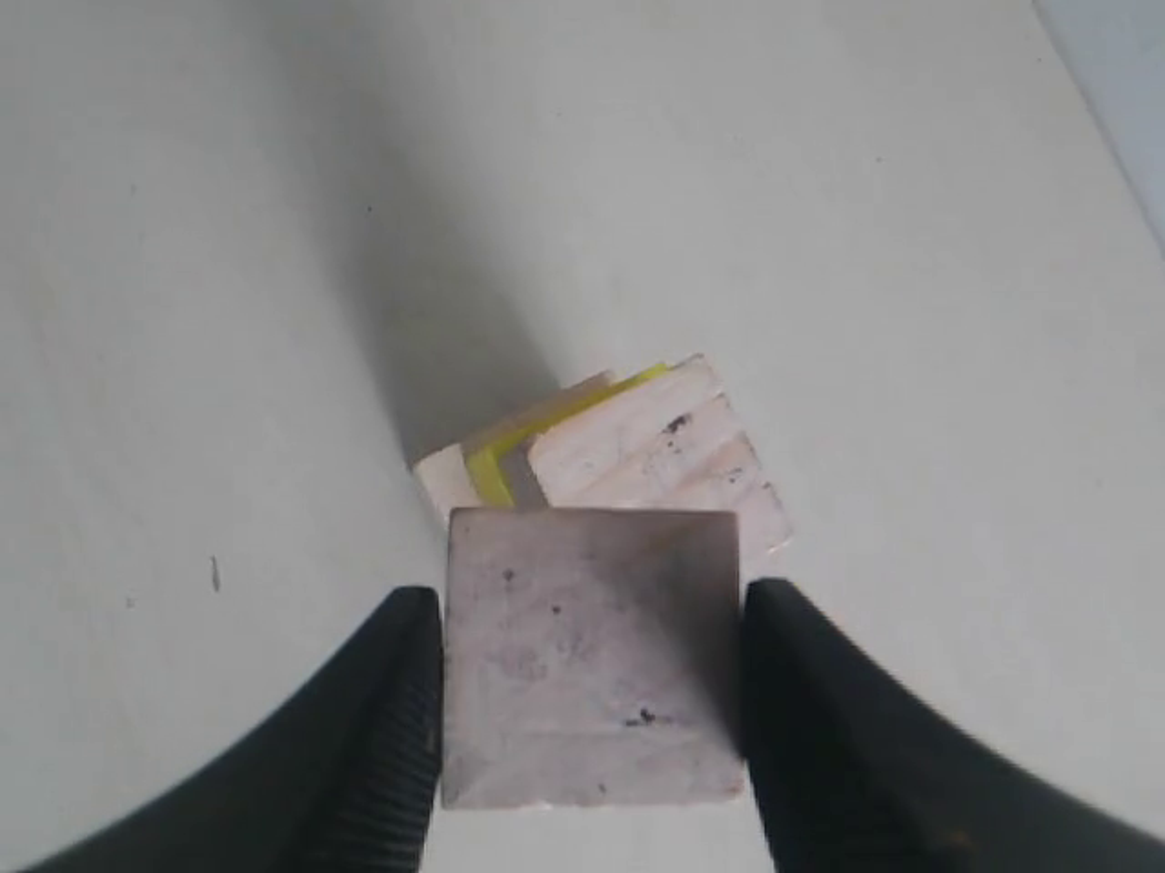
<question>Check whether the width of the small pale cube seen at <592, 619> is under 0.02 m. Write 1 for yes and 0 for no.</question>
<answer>0</answer>
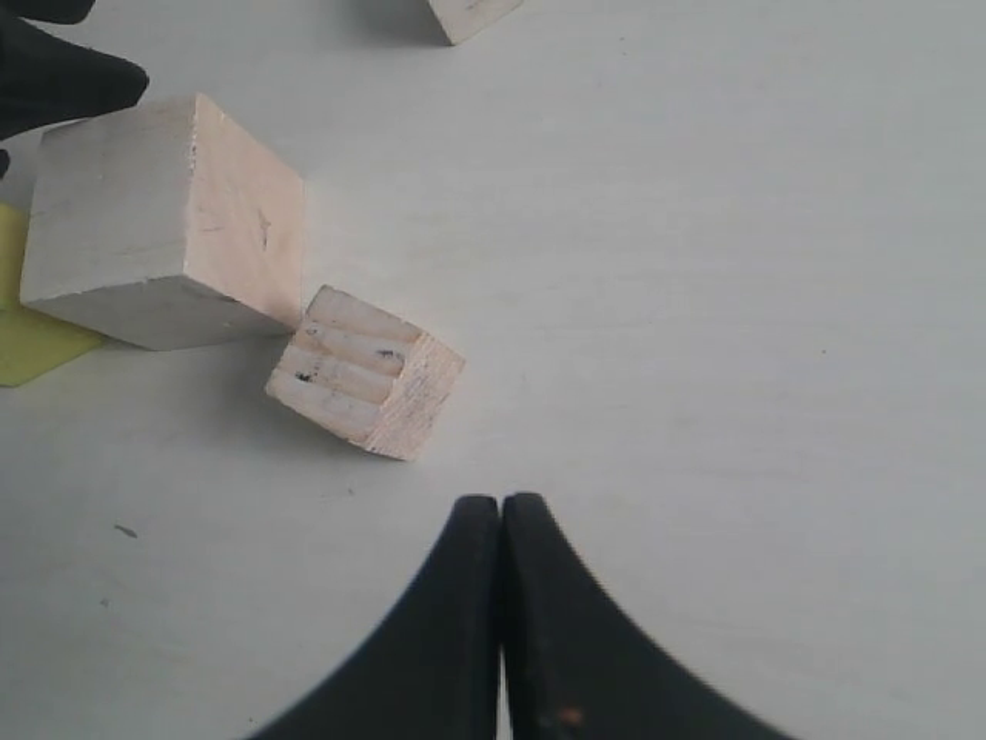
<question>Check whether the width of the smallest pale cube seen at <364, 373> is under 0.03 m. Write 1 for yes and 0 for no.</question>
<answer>0</answer>
